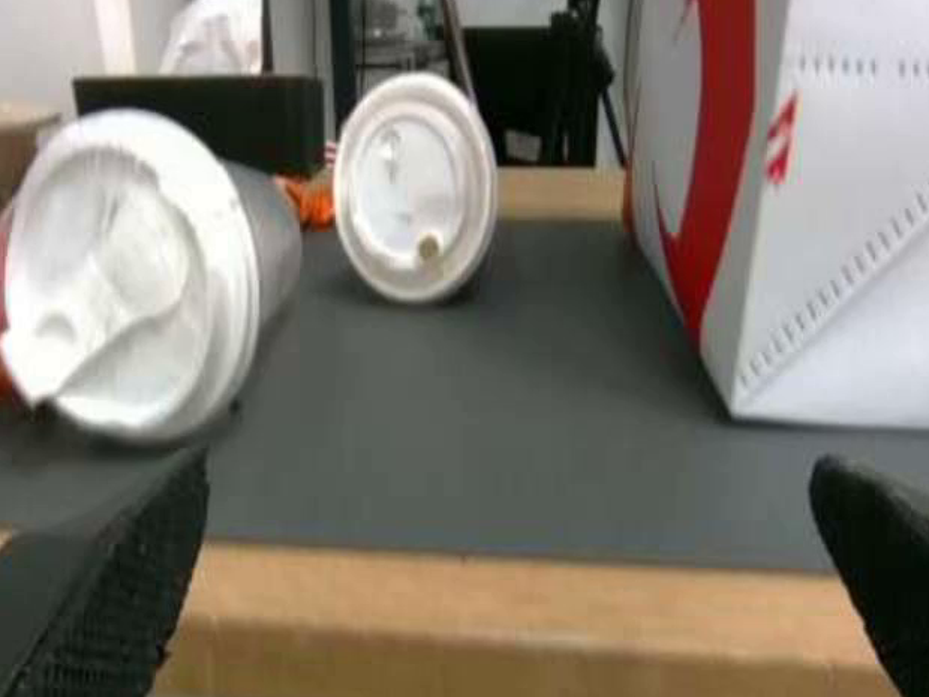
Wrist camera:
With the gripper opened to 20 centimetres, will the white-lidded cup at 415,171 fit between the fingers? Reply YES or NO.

YES

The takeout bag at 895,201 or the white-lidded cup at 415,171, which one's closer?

takeout bag

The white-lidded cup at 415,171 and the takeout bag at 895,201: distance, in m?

0.223

